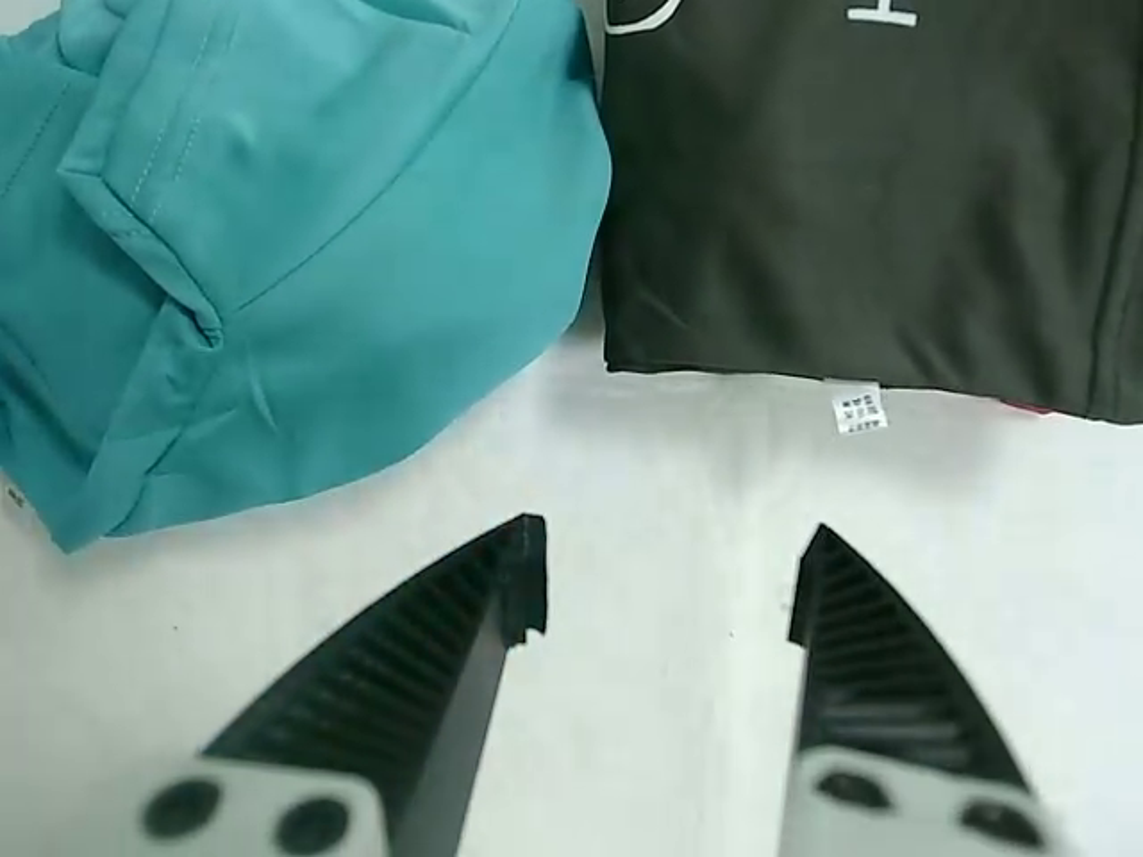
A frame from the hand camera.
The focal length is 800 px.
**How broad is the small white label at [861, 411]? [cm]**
Maybe 1.3 cm.

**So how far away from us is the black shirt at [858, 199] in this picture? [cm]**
Somewhere near 21.7 cm.

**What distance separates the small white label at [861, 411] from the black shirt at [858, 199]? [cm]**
Close to 5.7 cm.

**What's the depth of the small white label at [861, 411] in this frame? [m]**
0.218 m.

